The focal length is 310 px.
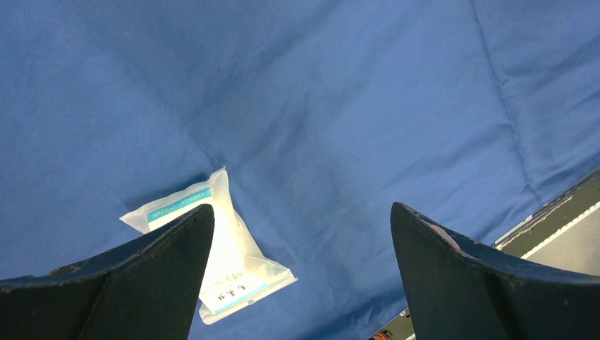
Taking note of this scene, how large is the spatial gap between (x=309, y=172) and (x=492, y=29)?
24.5 cm

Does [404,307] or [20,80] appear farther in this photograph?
[404,307]

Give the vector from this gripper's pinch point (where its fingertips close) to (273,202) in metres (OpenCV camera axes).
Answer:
(-0.032, 0.015, 0.178)

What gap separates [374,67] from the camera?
30.2 cm

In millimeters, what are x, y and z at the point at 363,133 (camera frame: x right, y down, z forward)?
(62, -40, 324)

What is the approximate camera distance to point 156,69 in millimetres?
256

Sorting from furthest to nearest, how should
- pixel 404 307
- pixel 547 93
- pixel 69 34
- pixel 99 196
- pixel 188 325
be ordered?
pixel 404 307 > pixel 547 93 > pixel 99 196 > pixel 69 34 > pixel 188 325

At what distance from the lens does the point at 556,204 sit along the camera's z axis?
0.441m

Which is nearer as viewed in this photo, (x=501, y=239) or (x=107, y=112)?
(x=107, y=112)

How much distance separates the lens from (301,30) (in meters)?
0.274

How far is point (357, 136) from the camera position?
0.324 metres

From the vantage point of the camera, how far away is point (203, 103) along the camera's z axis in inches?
10.79

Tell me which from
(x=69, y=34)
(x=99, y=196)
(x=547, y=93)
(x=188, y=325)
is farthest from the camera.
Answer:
(x=547, y=93)

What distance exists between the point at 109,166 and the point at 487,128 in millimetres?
406

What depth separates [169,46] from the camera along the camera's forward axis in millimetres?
252

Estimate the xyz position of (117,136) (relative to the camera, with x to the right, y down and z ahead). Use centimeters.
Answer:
(-16.5, -3.0, 26.6)

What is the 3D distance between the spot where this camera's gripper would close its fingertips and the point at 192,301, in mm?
61

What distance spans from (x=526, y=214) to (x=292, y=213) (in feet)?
1.092

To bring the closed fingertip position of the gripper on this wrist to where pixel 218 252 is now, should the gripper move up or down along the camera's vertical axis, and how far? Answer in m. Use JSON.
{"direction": "down", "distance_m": 0.056}

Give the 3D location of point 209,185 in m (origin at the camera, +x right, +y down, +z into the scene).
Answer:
(-0.086, 0.013, 0.273)

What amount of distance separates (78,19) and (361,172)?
28.5cm

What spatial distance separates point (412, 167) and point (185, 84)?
25.7cm

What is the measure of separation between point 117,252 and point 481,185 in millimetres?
415

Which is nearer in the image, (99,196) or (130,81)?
(130,81)

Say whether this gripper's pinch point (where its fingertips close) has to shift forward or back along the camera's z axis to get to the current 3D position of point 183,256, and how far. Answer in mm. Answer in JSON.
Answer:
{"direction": "back", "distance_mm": 40}

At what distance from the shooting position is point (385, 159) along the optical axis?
1.124 ft

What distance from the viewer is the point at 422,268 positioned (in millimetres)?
107
